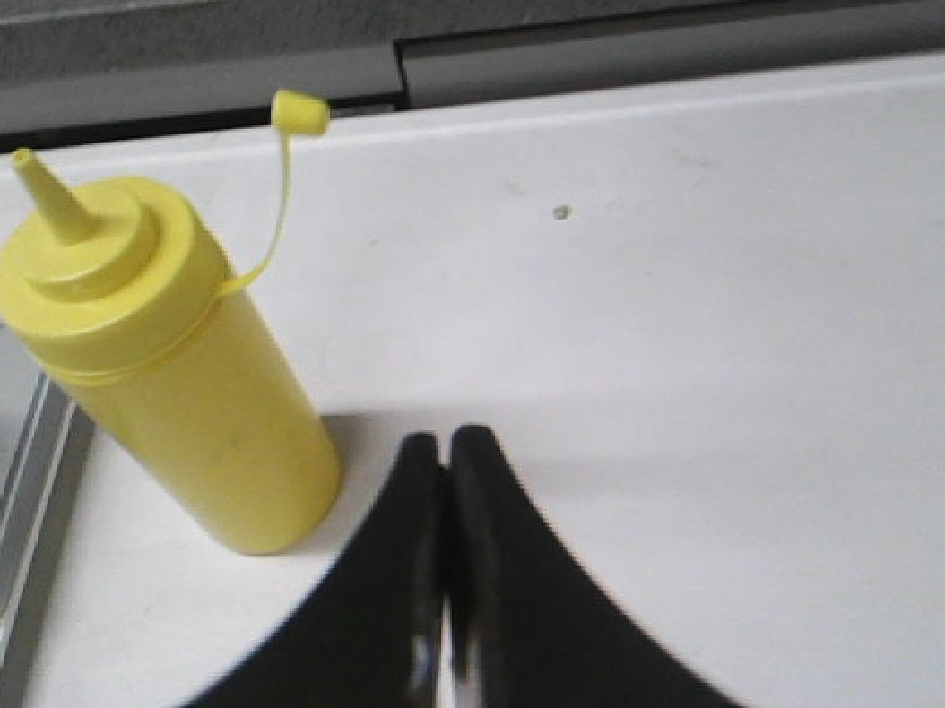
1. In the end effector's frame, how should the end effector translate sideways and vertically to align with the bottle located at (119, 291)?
Go 9.2 cm to the left and 2.2 cm down.
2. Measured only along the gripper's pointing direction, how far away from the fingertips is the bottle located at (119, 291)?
Looks like 12.2 cm.
